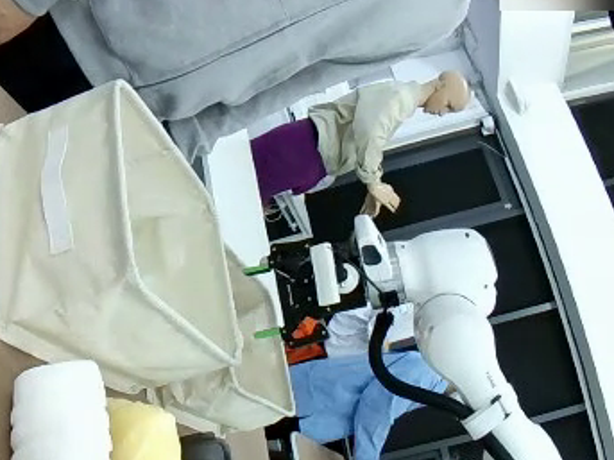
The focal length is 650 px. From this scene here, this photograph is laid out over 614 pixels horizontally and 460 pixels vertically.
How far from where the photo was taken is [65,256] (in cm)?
48.7

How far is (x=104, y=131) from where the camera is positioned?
1.733 feet

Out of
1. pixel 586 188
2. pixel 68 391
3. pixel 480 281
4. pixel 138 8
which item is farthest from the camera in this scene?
pixel 586 188

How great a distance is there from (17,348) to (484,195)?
152.50 inches

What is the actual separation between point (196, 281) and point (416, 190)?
358.9cm

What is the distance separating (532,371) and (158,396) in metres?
3.398

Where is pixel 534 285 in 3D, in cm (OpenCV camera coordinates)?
(140.9, 31.5, 384.4)

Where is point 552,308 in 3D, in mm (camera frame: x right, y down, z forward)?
(1515, 451, 3789)

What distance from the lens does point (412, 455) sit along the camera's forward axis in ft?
13.792

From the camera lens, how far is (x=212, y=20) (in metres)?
0.725

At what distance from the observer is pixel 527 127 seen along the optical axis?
4102mm

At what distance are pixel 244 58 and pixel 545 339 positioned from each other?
3456 millimetres

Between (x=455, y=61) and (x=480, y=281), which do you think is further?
(x=455, y=61)

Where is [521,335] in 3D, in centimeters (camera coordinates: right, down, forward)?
(132.5, 61.8, 380.3)

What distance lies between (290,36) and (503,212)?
3503 millimetres

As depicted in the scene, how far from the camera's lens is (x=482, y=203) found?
4.097m

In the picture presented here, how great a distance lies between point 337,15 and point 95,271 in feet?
1.516

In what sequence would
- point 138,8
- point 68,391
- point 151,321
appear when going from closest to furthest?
point 68,391 → point 151,321 → point 138,8

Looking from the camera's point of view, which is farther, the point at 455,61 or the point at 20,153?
the point at 455,61

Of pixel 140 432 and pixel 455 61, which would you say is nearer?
pixel 140 432

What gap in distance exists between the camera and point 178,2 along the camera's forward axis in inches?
27.72

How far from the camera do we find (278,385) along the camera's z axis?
100.7 centimetres

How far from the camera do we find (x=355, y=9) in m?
0.775
